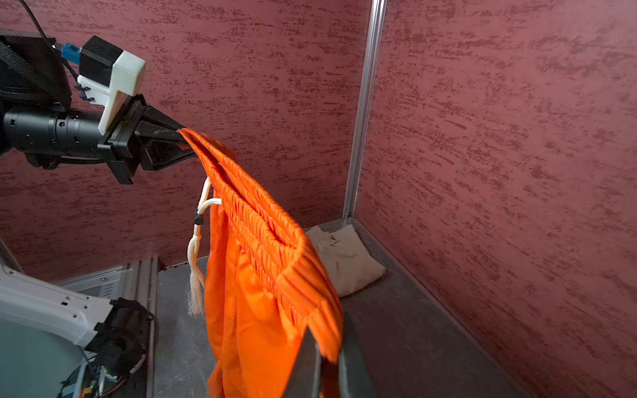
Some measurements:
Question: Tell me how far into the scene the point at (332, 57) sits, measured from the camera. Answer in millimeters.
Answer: That's 755 mm.

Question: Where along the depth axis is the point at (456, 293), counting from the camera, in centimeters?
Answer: 68.6 cm.

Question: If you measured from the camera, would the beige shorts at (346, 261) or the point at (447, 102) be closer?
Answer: It's the point at (447, 102).

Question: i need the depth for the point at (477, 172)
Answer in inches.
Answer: It's about 22.2 in away.

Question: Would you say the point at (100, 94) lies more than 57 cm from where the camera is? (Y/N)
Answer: N.

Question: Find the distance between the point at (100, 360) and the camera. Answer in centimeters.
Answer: Somewhere near 46.8 cm.

